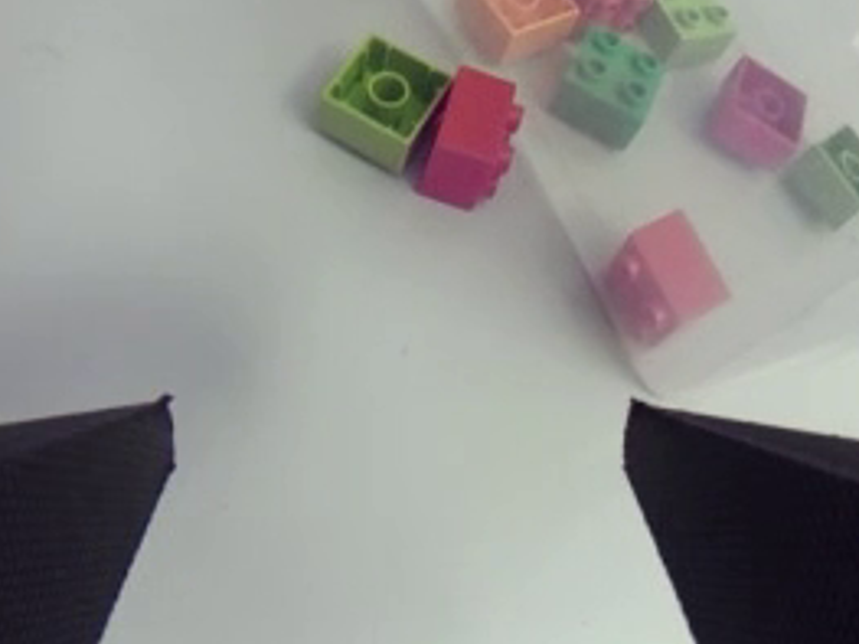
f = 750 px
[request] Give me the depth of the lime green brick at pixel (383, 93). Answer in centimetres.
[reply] ~23.8 cm
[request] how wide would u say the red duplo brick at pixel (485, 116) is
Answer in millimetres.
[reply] ~23 mm
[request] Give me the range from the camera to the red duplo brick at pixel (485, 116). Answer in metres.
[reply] ~0.222 m
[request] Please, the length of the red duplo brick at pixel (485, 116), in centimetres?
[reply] ~4.4 cm
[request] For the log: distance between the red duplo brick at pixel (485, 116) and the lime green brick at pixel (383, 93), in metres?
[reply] ~0.036 m
